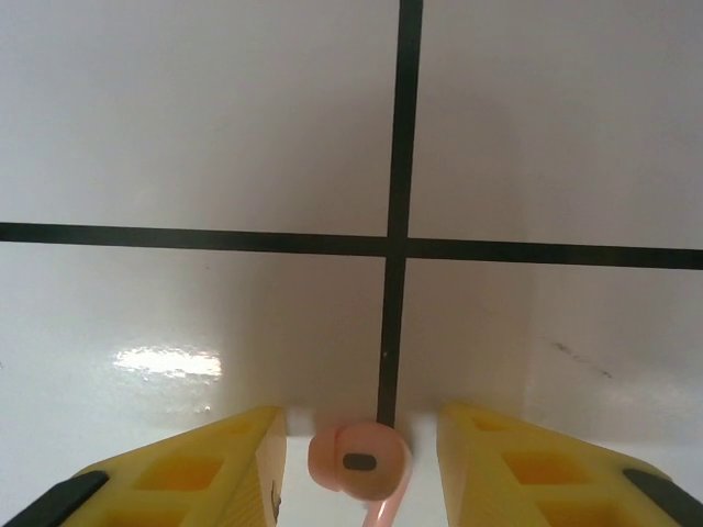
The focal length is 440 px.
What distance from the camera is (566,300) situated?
0.281ft

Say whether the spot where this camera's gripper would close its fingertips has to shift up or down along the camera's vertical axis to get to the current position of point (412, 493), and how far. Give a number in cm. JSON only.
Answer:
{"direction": "down", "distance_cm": 1.9}

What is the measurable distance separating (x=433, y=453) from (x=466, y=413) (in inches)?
0.85

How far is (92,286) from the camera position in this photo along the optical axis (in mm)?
89

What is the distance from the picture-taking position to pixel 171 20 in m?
0.074

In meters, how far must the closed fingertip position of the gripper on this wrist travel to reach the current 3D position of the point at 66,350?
0.066

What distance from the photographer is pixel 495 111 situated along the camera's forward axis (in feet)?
0.249

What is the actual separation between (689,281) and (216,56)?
0.321 ft

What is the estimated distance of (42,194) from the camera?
0.275ft

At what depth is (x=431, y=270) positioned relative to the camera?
8.5cm

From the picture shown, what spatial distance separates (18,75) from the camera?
0.254 feet

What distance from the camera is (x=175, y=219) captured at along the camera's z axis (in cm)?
8.4

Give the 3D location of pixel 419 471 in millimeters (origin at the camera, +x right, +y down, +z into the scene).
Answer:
(16, 47, 100)

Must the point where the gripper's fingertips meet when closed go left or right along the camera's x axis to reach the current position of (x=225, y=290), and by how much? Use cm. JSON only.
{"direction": "left", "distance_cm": 2.8}

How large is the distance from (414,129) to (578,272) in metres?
0.042

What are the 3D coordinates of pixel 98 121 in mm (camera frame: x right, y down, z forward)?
(-47, -27, 79)

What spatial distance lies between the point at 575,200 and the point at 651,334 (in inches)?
1.31

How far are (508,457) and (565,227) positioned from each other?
4.3 centimetres

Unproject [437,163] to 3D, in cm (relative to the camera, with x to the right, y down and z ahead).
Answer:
(1.6, -1.9, 7.9)

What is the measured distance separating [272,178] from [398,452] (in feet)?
0.203

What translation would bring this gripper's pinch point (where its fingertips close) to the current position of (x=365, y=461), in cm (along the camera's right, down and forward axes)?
(0.1, 0.6, -0.3)

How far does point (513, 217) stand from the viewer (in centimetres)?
8.1
